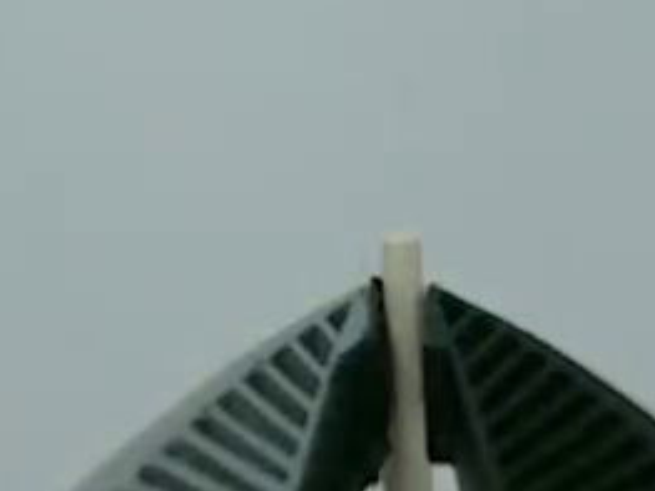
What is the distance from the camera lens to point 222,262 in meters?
0.419

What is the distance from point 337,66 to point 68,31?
0.094 m

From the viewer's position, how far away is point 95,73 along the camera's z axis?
41.1 cm

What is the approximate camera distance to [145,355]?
424 mm

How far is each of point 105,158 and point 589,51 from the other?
178 millimetres

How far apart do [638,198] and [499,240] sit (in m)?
0.055

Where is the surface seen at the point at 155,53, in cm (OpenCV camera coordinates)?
(-6.1, -6.8, 41.0)

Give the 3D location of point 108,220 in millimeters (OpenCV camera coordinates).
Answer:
(-77, -10, 418)

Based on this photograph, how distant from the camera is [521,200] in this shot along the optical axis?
412 mm

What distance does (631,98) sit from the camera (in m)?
0.404

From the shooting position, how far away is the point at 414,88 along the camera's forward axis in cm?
40.8

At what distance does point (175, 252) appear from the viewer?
0.419 metres

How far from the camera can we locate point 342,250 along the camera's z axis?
41.7 cm

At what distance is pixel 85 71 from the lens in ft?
1.350

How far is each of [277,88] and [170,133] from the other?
41 millimetres

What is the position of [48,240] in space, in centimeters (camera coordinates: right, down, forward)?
(-9.7, -0.3, 42.0)

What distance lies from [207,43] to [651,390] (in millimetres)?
208

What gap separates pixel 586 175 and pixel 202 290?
0.145m
